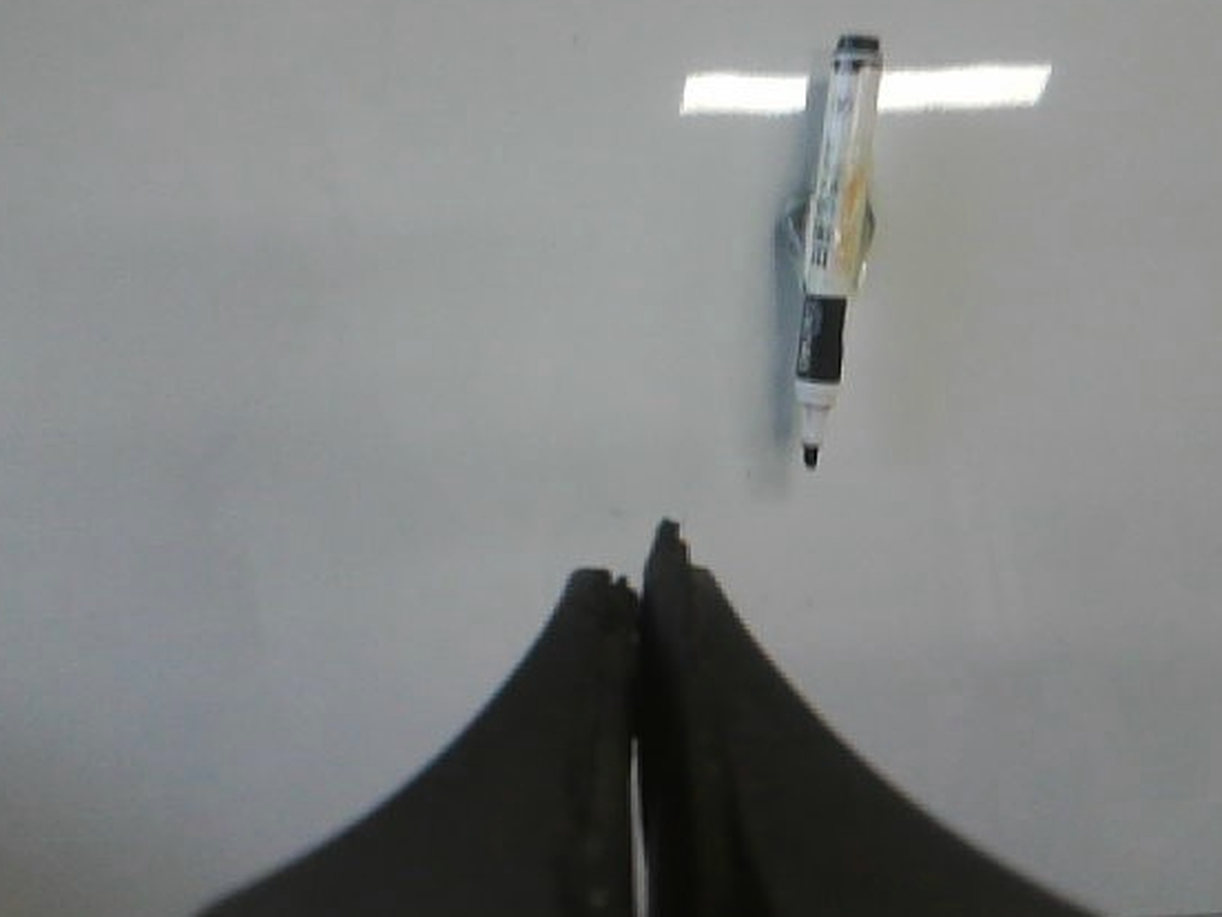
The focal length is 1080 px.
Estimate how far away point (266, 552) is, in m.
0.378
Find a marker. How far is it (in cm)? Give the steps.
Location: (833, 260)
Edges: (817, 458), (852, 36)
Size in the image = √((852 - 817)² + (458 - 36)²) = 423 px
Real size ≈ 13.2 cm
Distance = focal length · real size / size in the image = 1080 · 13.2 / 423 = 33.7 cm
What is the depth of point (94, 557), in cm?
37.5
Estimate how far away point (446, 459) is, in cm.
37.4
